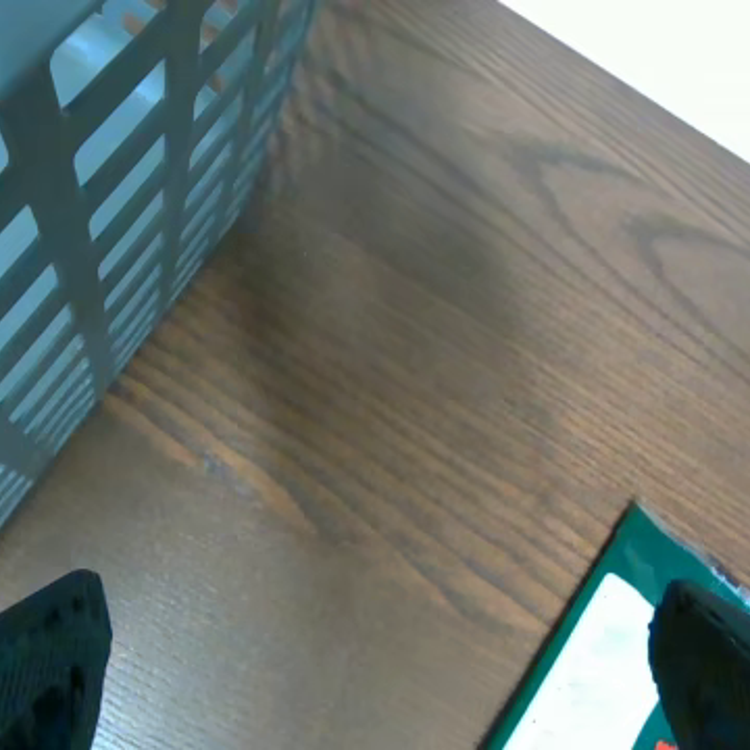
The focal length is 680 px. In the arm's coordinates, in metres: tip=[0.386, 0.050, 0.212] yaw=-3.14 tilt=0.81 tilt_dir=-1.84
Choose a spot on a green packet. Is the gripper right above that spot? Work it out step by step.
Green packet: at (582, 705)
Spot straight below the gripper: (236, 601)
Error right in the picture ≈ 0.165 m
Error up in the picture ≈ -0.046 m
Picture right, in the arm's axes = (cos(yaw), sin(yaw)) = (cos(-3.14), sin(-3.14)) = (-1.000, -0.002)
Picture up, in the arm's axes = (-sin(yaw), cos(yaw)) = (0.002, -1.000)
Move = error right × picture right + error up × picture up = 0.165 × (-1.000, -0.002) + (-0.046) × (0.002, -1.000) = (-0.165, 0.046) m
Target = tip + move = (0.386, 0.050) + (-0.165, 0.046) = (0.221, 0.096) m
Distance to move = √((-0.165)² + 0.046²) = 0.171 m
Lined up (within 0.02 m)? 0.171 ≥ 0.02, so no
